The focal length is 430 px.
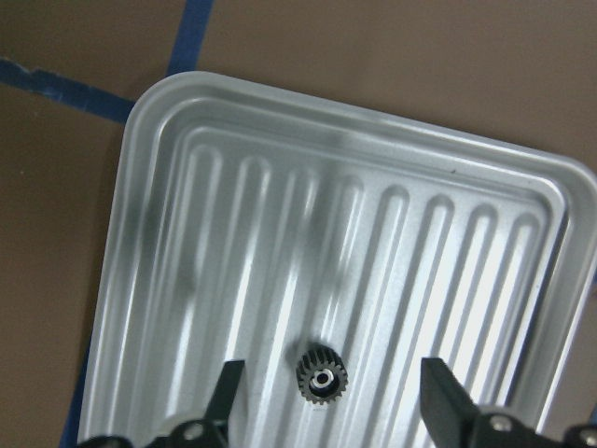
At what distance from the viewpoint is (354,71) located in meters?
0.17

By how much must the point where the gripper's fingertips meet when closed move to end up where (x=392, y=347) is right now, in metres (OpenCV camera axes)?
(0.029, -0.003, 0.033)

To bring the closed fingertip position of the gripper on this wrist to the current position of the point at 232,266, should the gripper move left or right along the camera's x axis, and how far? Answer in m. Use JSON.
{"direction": "left", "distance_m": 0.040}

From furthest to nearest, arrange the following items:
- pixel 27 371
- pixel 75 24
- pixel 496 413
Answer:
pixel 27 371, pixel 75 24, pixel 496 413

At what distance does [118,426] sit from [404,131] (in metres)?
0.17

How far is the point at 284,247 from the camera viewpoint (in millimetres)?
182

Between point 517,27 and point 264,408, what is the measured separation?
19.3 centimetres

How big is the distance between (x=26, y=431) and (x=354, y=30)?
0.722 feet

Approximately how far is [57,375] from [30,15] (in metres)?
0.14

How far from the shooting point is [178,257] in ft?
0.59

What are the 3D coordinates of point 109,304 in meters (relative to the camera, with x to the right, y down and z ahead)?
(-0.075, 0.032, 0.171)

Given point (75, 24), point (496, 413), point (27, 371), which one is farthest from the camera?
point (27, 371)

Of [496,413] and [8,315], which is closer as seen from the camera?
[496,413]

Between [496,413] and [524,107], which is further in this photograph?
[524,107]

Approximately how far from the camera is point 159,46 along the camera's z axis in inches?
6.55

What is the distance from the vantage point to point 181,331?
18.4 centimetres

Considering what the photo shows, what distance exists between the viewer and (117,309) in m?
0.17

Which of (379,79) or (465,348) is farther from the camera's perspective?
(465,348)

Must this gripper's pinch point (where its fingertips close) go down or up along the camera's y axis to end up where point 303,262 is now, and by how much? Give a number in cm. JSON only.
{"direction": "up", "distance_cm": 4.1}

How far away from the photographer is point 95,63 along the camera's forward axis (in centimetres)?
16.6

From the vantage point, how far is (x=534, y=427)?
0.656 ft

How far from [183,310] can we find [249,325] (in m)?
0.03

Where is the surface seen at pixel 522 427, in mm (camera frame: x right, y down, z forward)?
(54, 49, 105)

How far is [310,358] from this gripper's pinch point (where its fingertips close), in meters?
0.03

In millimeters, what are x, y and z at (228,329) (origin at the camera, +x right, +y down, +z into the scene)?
(-31, 45, 186)

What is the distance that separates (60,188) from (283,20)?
0.11m

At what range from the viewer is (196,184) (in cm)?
17.5
